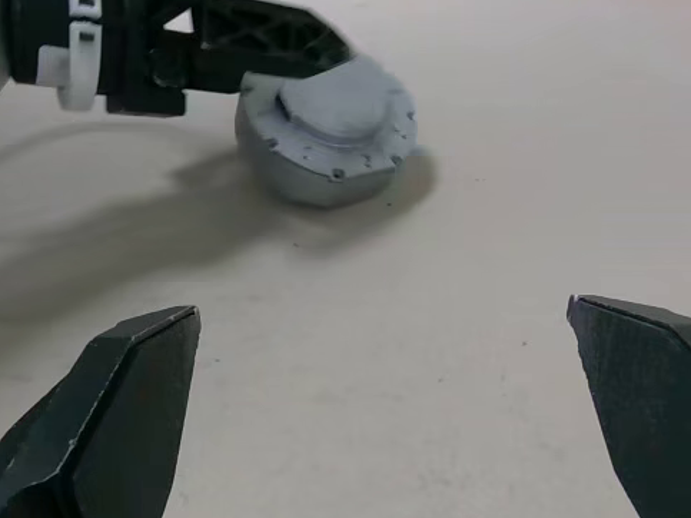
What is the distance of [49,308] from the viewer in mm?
227

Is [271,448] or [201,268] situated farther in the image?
[201,268]

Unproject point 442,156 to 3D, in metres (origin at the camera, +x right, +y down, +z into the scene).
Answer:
(0.053, -0.056, 0.314)

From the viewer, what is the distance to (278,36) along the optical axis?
0.744ft

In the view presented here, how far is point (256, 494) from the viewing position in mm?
171

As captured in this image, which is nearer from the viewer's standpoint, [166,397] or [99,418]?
[99,418]

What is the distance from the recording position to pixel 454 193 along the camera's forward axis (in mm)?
289

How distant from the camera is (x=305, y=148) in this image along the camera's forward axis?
0.26 meters

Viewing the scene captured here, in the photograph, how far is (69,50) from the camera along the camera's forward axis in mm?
199

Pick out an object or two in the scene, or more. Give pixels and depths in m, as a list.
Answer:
- grey round motor housing (299, 176): 0.257 m
- pale grey lid (341, 100): 0.266 m

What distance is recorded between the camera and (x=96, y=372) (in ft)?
0.23

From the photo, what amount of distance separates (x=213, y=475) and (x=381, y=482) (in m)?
0.05

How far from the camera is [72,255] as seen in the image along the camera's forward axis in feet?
0.82

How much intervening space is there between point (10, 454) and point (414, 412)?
152mm

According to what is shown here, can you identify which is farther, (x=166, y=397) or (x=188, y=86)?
(x=188, y=86)

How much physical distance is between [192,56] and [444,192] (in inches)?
5.43

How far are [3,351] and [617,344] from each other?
8.46 inches

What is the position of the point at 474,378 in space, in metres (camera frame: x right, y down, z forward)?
(0.046, 0.043, 0.206)
